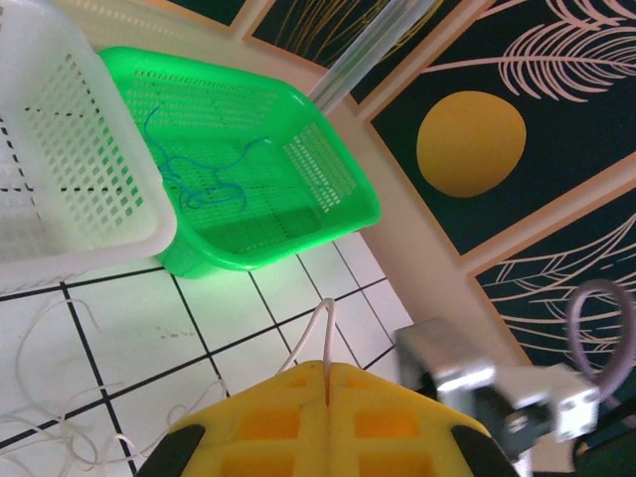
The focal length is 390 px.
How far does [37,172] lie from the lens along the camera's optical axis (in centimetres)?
35.5

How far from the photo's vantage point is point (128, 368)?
1.071ft

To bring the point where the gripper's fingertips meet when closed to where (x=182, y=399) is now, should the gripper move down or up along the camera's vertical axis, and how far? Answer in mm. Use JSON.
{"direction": "down", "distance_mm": 105}

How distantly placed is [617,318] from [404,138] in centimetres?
43.9

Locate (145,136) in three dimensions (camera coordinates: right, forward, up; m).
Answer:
(-0.204, 0.467, 0.124)

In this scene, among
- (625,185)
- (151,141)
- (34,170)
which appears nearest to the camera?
(34,170)

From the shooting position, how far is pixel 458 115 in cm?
66.6

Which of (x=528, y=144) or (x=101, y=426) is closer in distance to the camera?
(x=101, y=426)

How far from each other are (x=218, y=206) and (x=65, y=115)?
0.636 feet

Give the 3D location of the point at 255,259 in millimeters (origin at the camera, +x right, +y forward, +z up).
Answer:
(-54, 355, -17)

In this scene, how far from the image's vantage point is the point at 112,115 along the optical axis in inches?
12.87

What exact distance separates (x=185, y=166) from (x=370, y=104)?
413mm

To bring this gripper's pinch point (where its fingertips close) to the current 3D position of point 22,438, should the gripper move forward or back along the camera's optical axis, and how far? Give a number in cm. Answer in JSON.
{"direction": "forward", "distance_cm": 16.4}

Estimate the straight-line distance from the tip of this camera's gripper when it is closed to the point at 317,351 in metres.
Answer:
0.41

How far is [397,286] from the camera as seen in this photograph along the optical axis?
76.7 cm

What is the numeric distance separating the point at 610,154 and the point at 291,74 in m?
0.52

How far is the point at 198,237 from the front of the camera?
0.33m

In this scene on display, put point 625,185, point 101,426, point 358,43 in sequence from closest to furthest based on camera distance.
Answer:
point 101,426 < point 625,185 < point 358,43

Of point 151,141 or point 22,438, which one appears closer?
point 22,438

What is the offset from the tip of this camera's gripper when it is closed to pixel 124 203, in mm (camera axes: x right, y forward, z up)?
(-157, 225, 65)

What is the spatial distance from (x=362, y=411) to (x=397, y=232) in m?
0.70

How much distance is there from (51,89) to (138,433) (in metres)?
0.31

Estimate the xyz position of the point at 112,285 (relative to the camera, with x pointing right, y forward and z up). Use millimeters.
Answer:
(-185, 355, -41)

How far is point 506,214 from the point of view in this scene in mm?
641

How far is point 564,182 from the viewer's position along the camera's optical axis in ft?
1.93

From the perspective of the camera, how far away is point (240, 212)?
20.58 inches
